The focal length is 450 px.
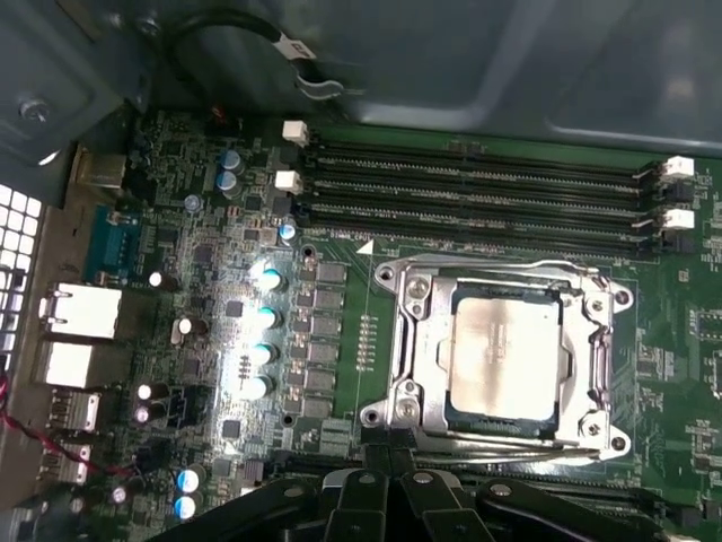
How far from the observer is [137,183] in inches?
6.83

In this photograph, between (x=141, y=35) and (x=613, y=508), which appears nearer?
(x=141, y=35)

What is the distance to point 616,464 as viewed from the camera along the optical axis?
0.557ft

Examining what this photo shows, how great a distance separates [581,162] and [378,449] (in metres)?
0.14

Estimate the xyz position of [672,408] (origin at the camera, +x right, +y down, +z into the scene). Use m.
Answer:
(0.122, 0.051, 0.172)

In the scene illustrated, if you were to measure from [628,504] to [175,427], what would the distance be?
0.562 ft

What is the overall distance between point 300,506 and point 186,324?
9.1 cm

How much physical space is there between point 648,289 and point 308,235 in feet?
0.46

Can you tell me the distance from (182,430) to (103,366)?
1.55 inches

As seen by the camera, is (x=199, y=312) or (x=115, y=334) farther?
(x=199, y=312)

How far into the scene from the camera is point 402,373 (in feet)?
0.56

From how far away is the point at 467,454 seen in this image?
0.557 ft

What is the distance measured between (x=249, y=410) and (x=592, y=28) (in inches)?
6.78

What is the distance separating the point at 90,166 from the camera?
0.535 ft

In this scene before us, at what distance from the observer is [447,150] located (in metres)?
0.19

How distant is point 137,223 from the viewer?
185 mm

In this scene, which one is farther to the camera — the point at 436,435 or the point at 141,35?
the point at 436,435

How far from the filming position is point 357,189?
0.605ft

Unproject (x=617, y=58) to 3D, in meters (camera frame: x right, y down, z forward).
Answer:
(0.080, -0.068, 0.137)

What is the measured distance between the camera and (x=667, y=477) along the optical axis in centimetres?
16.9

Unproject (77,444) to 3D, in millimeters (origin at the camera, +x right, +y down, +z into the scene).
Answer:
(-102, 60, 158)
